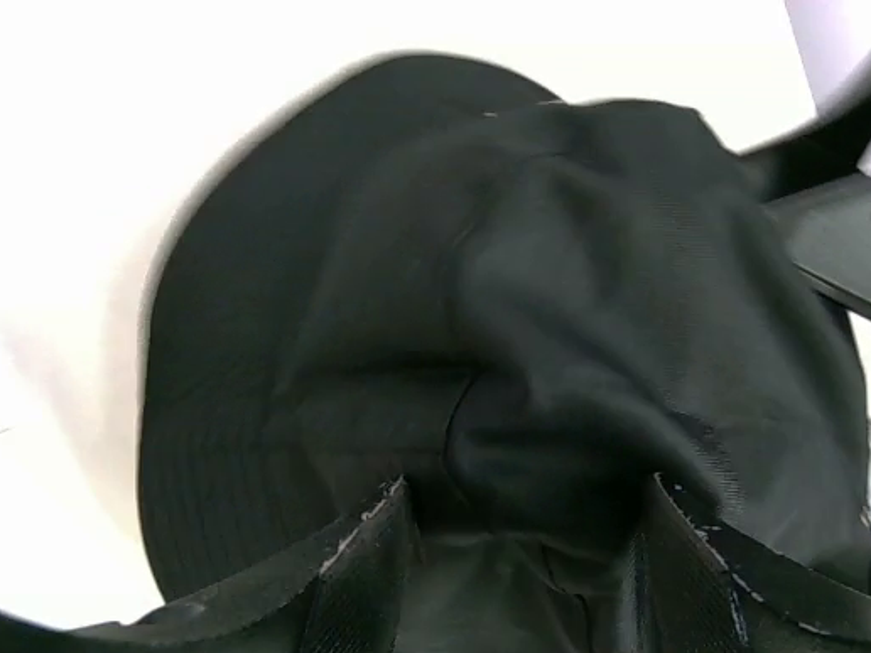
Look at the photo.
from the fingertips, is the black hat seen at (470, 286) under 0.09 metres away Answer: yes
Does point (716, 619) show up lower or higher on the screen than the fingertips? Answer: lower
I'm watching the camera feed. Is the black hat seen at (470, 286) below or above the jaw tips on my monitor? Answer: above
